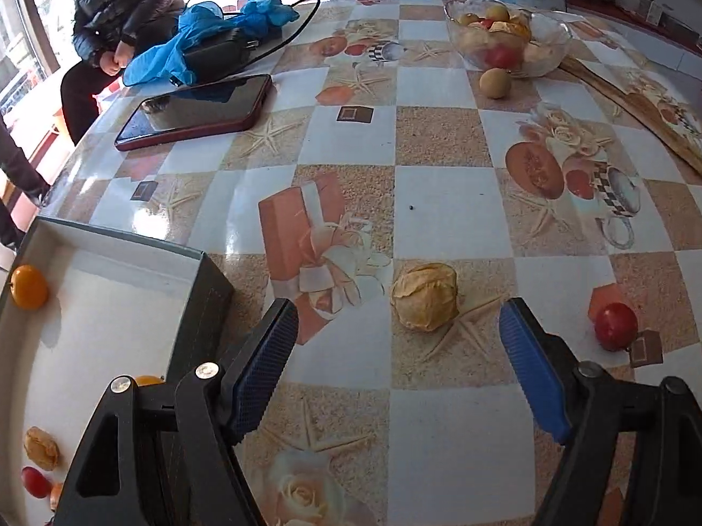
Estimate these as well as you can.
**Question:** If this scene were split into depth-ordered layers for compositing, would the layer for the phone seen at (194, 111) sit below the layer for the tan husked fruit seen at (424, 297)?
**Answer:** yes

**Question:** Coming at the tan husked fruit seen at (424, 297) from the same side as the phone seen at (194, 111): is that the right or left in the camera image?
**Answer:** left

**Question:** A shout from the camera bounces off each object. Which of the phone seen at (194, 111) or the red tomato seen at (616, 326) sends its echo back quicker?
**Answer:** the red tomato

**Question:** If they were exactly equal in size, which would fill less of the frame: the red tomato seen at (616, 326) or the brown round fruit seen at (495, 82)?
**Answer:** the brown round fruit

**Question:** Sweeping the brown round fruit seen at (495, 82) closer to the red tomato seen at (616, 326): fingers go on which side of the brown round fruit seen at (495, 82), left or right, in the camera view?
**Answer:** left

**Question:** Seen from the camera, is the motion left or right when the hand shifts sideways from where the brown round fruit seen at (495, 82) is to where the red tomato seen at (616, 326) is?
**Answer:** right

